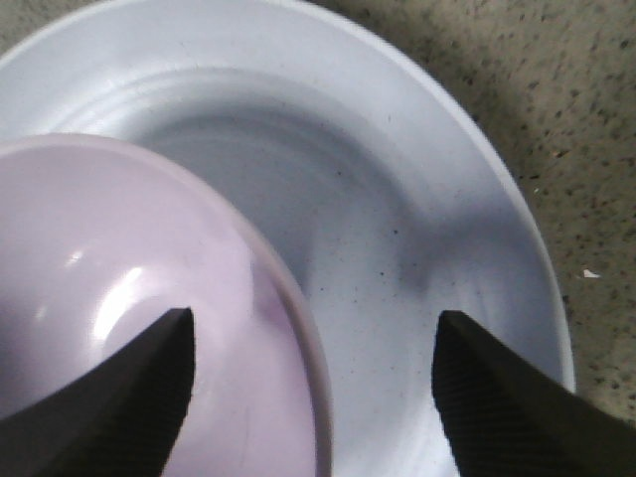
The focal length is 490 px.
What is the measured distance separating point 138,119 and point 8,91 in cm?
4.7

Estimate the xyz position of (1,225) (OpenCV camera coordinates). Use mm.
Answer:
(-95, 0, 149)

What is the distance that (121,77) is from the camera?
16.6 cm

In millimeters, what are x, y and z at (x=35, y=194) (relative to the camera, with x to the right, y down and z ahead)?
(-79, -9, 139)

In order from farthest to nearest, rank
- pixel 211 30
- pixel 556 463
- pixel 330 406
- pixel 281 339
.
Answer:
pixel 211 30, pixel 281 339, pixel 330 406, pixel 556 463

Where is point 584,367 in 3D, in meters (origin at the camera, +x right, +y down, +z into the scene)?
(0.075, 0.040, 0.139)

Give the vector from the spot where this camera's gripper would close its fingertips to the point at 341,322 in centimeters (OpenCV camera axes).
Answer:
(0.7, -0.1, 2.6)

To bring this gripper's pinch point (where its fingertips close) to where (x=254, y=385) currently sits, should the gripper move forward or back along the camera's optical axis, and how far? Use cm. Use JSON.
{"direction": "forward", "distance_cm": 2.6}

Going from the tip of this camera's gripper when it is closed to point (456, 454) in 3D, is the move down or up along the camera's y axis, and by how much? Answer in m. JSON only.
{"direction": "down", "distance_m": 0.018}

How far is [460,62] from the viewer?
0.157 meters

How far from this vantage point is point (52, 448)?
0.204 ft

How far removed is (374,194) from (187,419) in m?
0.090

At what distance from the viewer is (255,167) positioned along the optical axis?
0.156 m

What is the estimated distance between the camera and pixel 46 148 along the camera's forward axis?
4.68 inches

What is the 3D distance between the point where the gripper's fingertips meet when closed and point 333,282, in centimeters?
3.1

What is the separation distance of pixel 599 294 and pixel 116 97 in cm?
16.3

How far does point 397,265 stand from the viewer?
146 mm

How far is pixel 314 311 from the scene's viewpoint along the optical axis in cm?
14.8

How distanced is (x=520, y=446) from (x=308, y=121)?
107 millimetres

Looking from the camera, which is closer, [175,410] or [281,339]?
[175,410]

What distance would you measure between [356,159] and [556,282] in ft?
0.211

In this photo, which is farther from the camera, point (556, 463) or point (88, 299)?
point (88, 299)

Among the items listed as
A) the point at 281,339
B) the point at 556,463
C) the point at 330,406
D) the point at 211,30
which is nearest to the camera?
the point at 556,463

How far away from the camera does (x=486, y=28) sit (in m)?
0.156

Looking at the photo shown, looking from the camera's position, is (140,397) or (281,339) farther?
(281,339)

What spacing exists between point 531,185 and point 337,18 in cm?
7.5

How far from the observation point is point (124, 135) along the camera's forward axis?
16.7 centimetres
